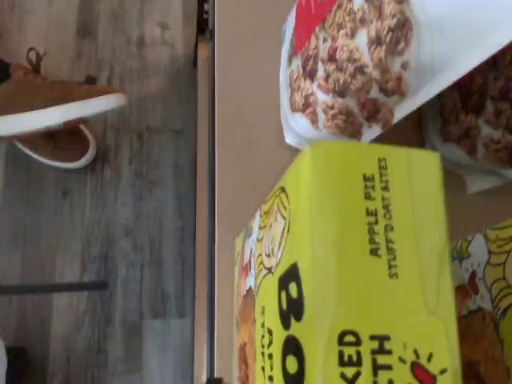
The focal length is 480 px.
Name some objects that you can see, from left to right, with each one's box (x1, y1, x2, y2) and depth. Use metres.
1. brown shoe: [0, 60, 126, 137], 0.888 m
2. brown shoe: [14, 122, 97, 170], 1.003 m
3. yellow snack box: [233, 142, 461, 384], 0.147 m
4. white granola bag: [279, 0, 512, 148], 0.249 m
5. white granola bag: [423, 43, 512, 190], 0.299 m

